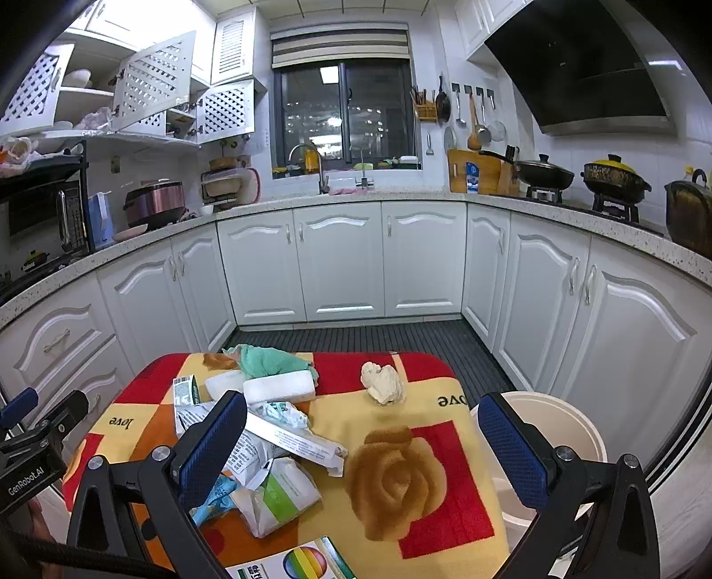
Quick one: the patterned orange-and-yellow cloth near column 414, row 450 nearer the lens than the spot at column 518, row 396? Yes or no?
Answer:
yes
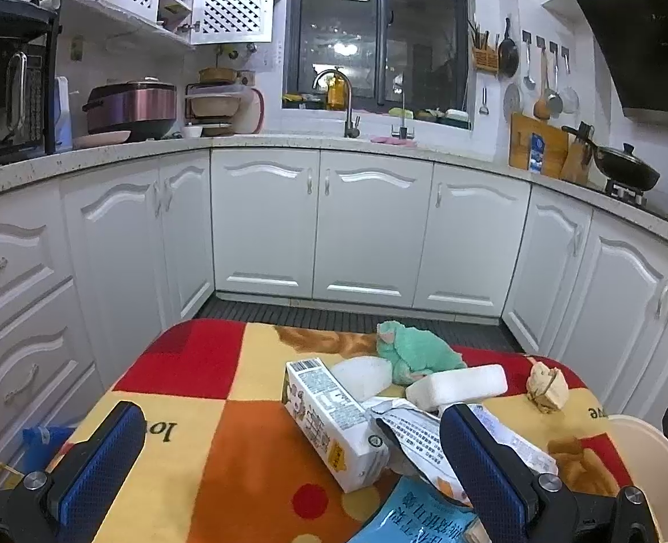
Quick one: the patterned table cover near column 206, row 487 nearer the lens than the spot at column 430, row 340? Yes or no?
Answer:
yes
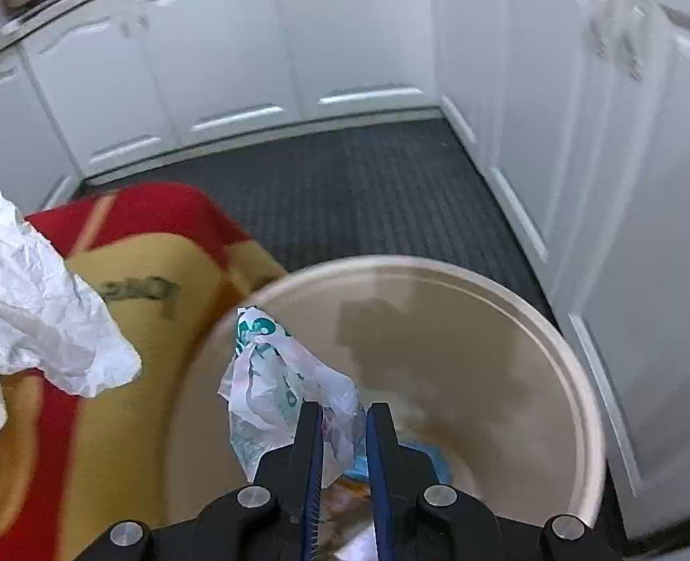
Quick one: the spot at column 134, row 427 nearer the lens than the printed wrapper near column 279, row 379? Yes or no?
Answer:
no
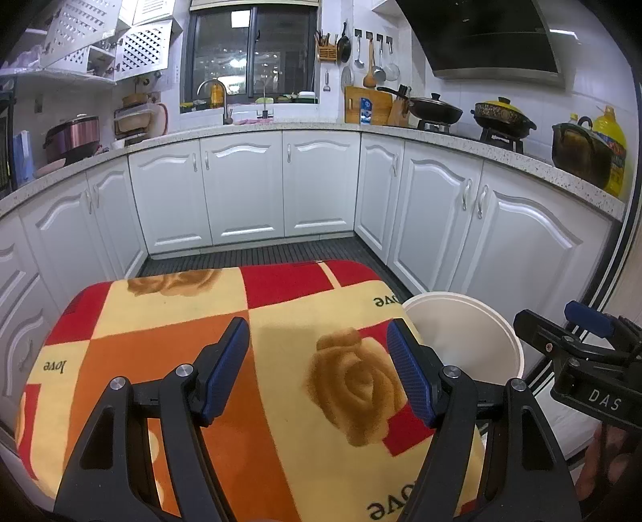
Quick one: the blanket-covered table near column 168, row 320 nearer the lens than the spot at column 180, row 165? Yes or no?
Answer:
yes
